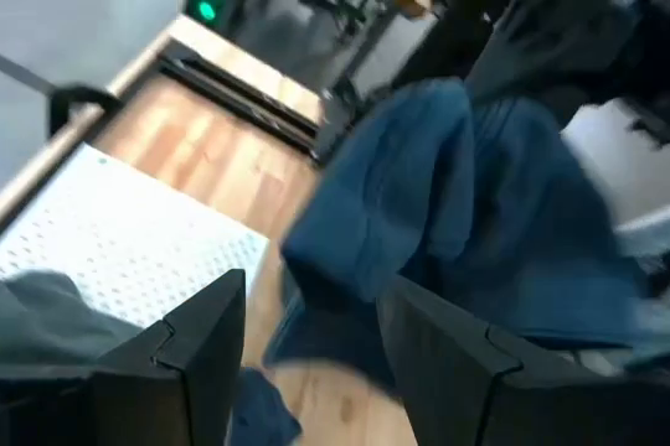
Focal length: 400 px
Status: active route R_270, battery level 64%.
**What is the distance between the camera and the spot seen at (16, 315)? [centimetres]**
28

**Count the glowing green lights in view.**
One green light

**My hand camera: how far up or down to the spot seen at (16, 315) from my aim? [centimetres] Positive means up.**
-10

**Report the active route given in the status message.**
The active route is R_270.

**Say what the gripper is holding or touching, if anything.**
The gripper's jaws are open and don't appear to be holding anything, though dark blue fabric is right in front of them.

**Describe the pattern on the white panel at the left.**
The white panel is covered with rows of small dots or holes.

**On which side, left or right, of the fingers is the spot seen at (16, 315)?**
left

